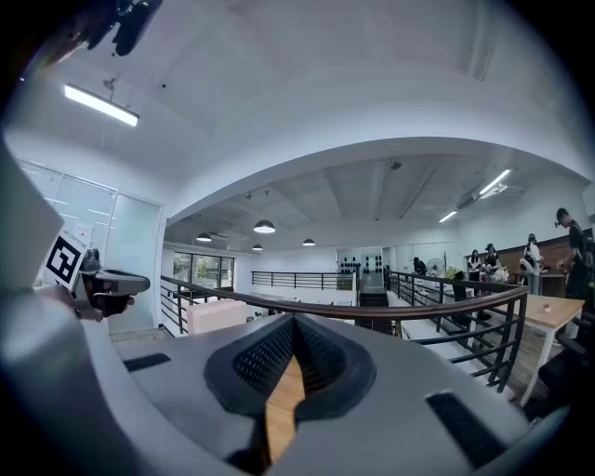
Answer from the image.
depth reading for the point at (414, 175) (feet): 9
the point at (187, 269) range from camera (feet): 17
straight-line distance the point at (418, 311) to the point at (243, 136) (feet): 8
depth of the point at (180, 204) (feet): 7
